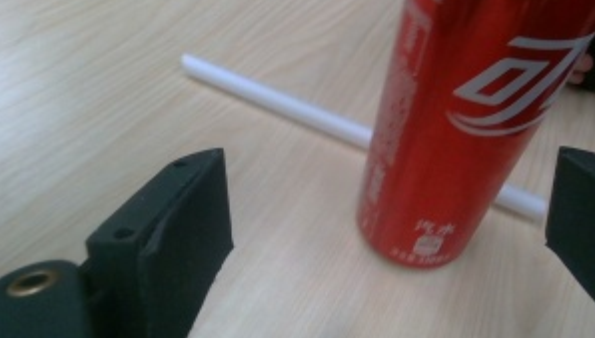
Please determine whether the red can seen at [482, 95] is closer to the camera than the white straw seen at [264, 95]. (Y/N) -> Y
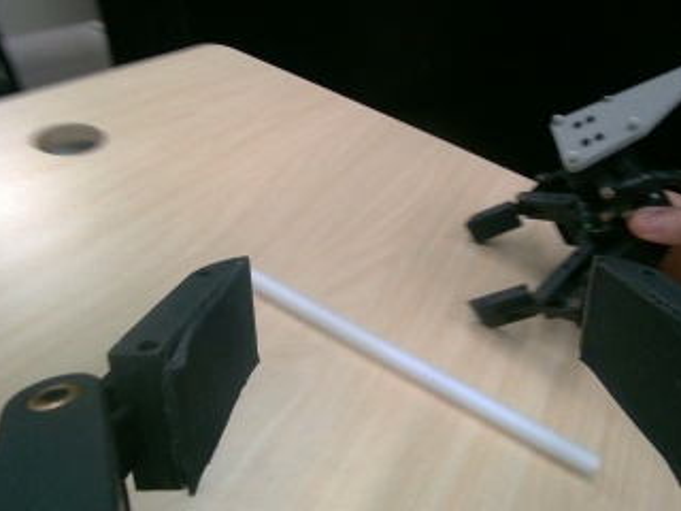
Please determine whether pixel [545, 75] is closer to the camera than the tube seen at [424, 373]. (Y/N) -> N
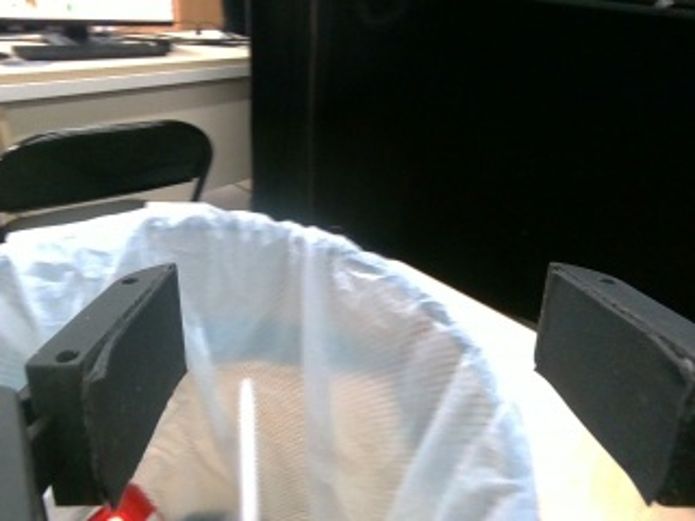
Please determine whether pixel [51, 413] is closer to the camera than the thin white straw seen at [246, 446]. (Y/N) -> Y
